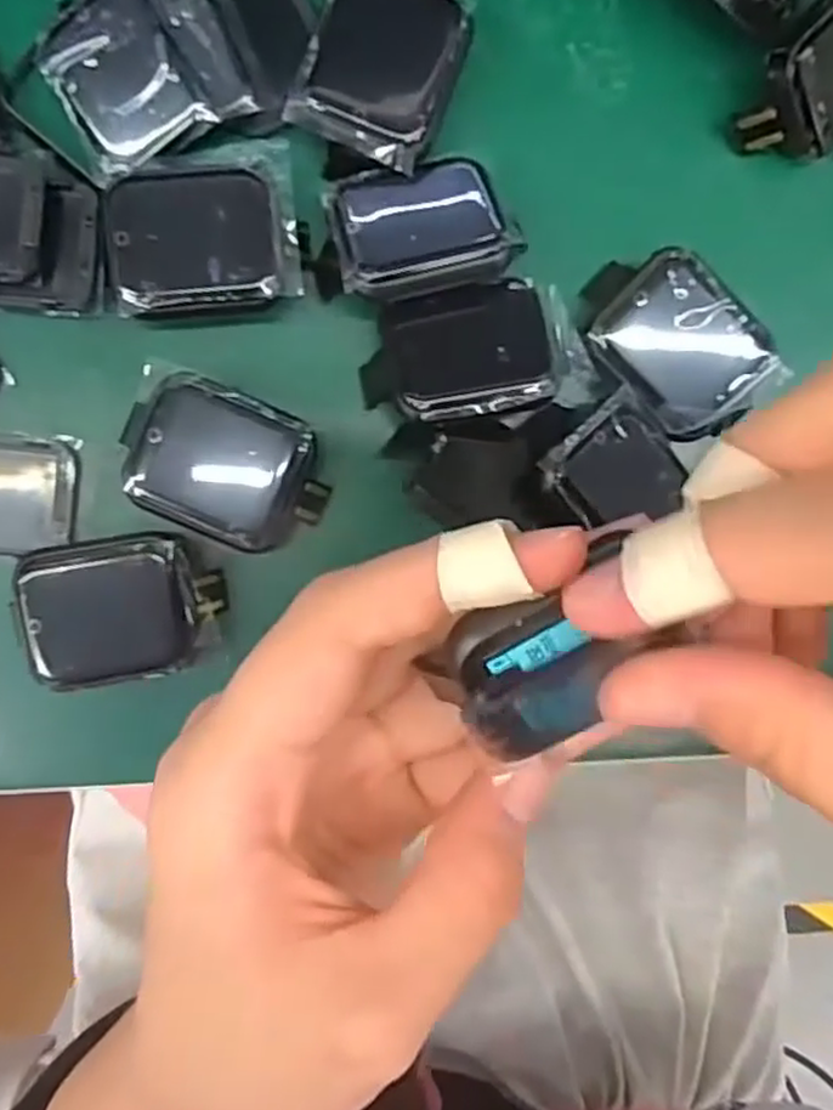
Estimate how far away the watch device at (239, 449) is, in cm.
21.5
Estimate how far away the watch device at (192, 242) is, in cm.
20.7
